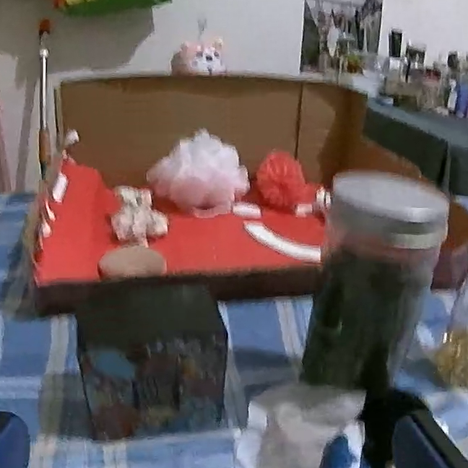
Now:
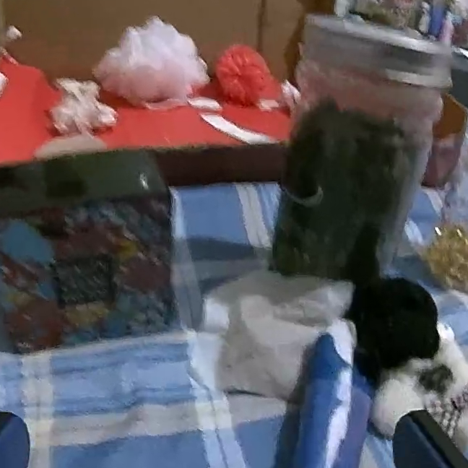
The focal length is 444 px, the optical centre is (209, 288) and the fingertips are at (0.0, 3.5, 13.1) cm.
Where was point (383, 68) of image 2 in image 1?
[389, 235]
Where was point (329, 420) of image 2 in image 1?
out of view
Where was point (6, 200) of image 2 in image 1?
[100, 332]
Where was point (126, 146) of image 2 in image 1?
[184, 269]
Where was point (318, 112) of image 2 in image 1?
[340, 260]
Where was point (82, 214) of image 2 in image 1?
[159, 346]
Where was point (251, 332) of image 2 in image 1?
[284, 432]
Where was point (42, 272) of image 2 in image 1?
[125, 385]
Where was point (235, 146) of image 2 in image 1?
[274, 268]
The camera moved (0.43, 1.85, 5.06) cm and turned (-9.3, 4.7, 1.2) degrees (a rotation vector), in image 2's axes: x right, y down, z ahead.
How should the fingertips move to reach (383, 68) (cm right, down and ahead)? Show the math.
Same point in image 1: (389, 235)
Lens distortion: too large to triangulate
Depth ~ 12.0 cm
Right of the camera ~ 5.5 cm
Down from the camera ~ -7.0 cm
Offset = (right, down, depth) - fingertips = (5.5, -7.0, 12.0) - (0.0, 3.5, 13.1) = (5.5, -10.5, -1.1) cm
Would closing now pinch that exact spot? no
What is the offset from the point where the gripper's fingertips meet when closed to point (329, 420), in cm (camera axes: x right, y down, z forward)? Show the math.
Same point in image 1: out of view, so can't triangulate
Depth ~ 13.8 cm
Right of the camera ~ 3.9 cm
Down from the camera ~ 4.3 cm
Offset = (right, down, depth) - fingertips = (3.9, 4.3, 13.8) - (0.0, 3.5, 13.1) = (3.9, 0.8, 0.7) cm
Would closing now pinch that exact spot? maybe
